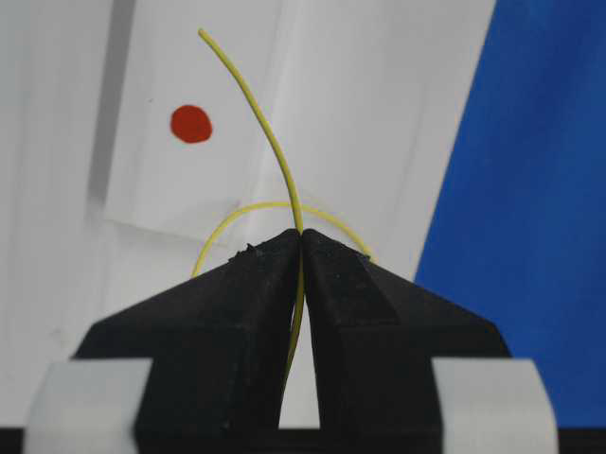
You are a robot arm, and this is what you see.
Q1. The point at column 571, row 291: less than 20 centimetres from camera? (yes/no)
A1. no

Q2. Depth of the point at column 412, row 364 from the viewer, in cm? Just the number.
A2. 7.0

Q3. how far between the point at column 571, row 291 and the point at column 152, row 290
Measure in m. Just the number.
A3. 0.206

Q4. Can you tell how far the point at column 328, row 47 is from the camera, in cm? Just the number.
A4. 26.3

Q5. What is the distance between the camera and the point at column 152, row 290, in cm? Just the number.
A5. 28.6

